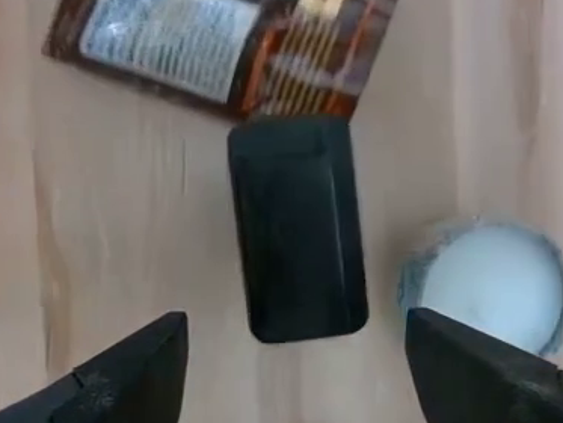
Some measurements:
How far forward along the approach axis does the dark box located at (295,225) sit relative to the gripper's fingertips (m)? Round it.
0.02 m.
